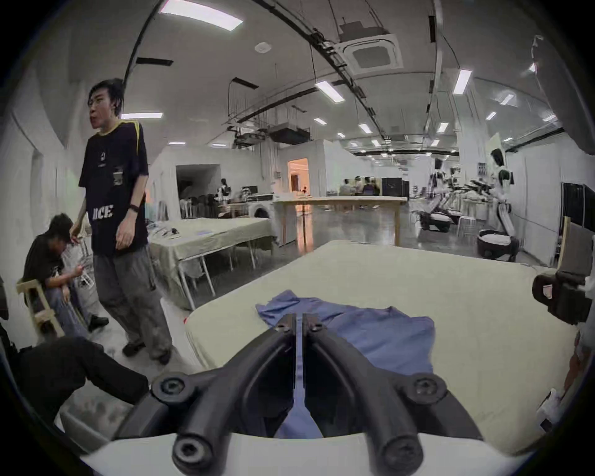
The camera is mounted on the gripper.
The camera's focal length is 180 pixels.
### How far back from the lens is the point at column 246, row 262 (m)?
2.23 m, roughly.

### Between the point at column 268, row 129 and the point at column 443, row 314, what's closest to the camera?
That would be the point at column 443, row 314.

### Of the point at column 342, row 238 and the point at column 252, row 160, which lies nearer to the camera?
The point at column 342, row 238 is closer to the camera.

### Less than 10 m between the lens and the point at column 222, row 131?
Yes

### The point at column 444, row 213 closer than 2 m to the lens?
No

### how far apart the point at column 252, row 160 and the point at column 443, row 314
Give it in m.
They're about 8.30 m apart.

